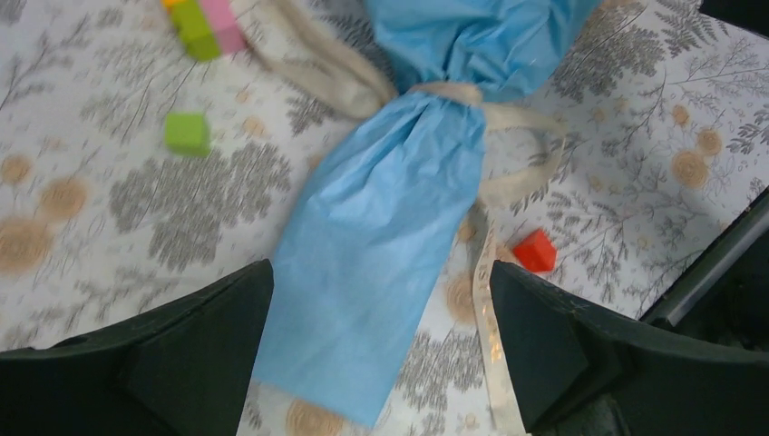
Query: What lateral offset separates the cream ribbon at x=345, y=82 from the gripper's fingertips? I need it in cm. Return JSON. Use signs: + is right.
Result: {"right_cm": -3.2}
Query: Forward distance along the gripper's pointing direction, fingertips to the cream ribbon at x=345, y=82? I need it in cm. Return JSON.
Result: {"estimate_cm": 21.5}
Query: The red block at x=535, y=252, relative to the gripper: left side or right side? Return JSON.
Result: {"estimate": "right"}
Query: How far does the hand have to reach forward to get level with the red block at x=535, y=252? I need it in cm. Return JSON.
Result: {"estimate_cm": 9.9}
